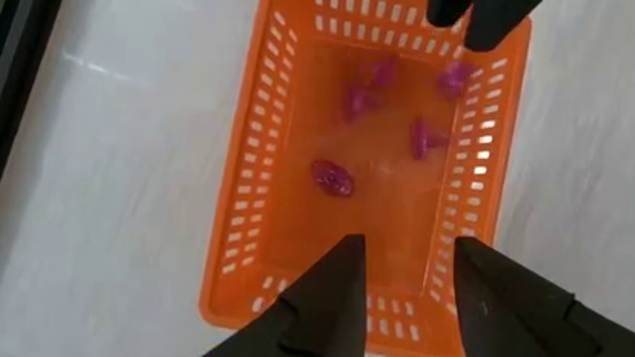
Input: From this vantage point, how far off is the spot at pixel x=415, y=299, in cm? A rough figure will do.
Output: 25 centimetres
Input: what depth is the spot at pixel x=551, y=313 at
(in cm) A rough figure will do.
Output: 7 centimetres
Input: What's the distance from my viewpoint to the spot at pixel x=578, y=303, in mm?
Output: 71 millimetres
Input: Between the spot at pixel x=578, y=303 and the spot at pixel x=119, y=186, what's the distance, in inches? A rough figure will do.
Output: 10 inches
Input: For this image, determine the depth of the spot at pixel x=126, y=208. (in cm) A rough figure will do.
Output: 27 centimetres
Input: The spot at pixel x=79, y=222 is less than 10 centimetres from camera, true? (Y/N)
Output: N
